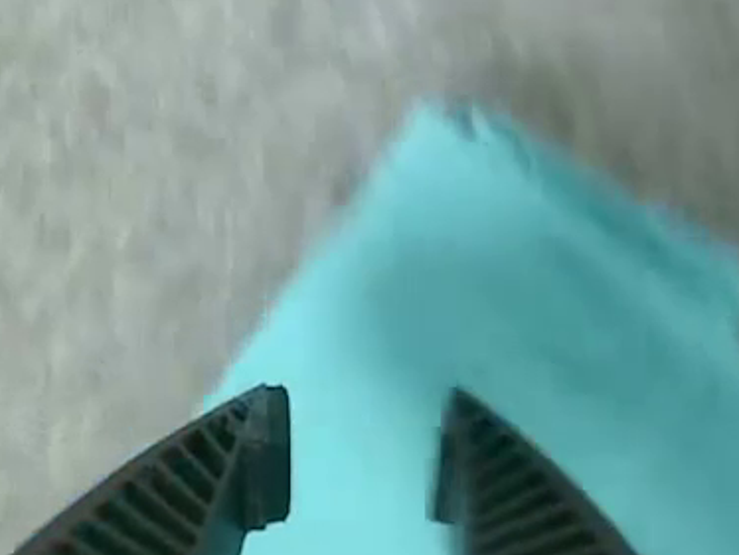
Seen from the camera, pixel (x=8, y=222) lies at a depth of 205 mm.
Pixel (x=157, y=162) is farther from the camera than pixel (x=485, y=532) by 102 mm.
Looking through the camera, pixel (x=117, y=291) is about 202 mm away.
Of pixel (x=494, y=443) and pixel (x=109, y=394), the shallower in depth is pixel (x=494, y=443).
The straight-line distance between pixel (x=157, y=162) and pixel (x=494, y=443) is 117 mm.
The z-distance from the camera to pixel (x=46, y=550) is 95 mm.
